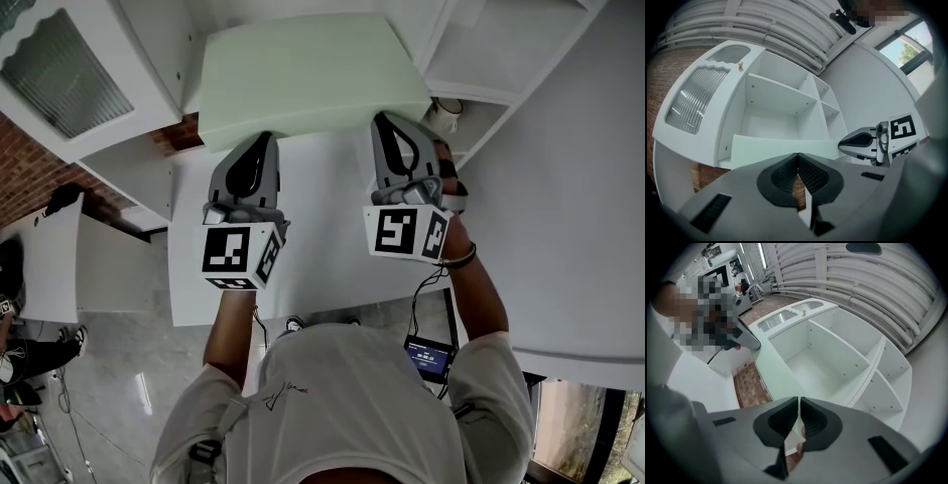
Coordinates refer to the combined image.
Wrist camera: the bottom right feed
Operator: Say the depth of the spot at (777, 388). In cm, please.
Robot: 12.5 centimeters
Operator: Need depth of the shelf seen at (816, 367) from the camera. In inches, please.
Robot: 19.1 inches
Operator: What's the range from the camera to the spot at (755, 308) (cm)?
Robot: 157.0 centimeters
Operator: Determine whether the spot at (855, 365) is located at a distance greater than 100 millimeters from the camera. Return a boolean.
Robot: True
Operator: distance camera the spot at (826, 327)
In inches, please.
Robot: 21.7 inches
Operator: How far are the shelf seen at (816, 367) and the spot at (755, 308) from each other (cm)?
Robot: 239.2 centimeters
